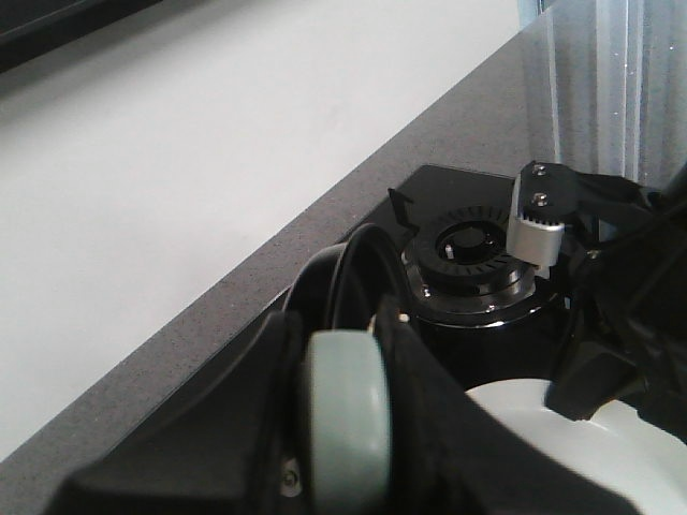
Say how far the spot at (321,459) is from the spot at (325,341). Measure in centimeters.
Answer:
2.2 cm
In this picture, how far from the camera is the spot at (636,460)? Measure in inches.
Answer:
12.2 in
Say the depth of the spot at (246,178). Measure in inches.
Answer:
25.2 in
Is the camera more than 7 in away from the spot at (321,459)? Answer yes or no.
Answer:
no
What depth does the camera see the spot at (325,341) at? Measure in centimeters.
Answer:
10.0 cm
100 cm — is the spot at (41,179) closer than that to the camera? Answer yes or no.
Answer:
yes
